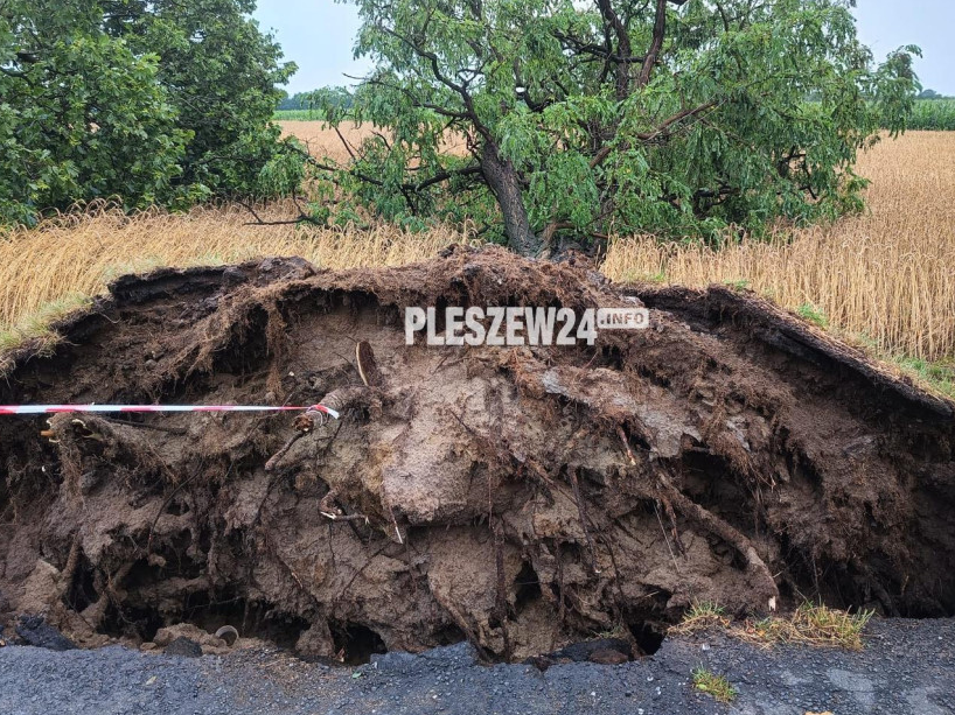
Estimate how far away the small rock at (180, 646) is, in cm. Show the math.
Edge pixels: (162, 648), (202, 650)
Physical span ~ 17.4 cm
Span in pixels = sqrt((202 - 162)**2 + (650 - 648)**2) = 40 px
Focal length ~ 840 px
Distance = focal length * physical span / span in pixels = 840 * 17.4 / 40 = 365.4 cm
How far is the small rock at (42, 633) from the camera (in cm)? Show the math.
Edge pixels: (15, 630), (76, 646)
Physical span ~ 28.6 cm
Span in pixels = sqrt((76 - 15)**2 + (646 - 630)**2) = 63 px
Distance = focal length * physical span / span in pixels = 840 * 28.6 / 63 = 381.3 cm
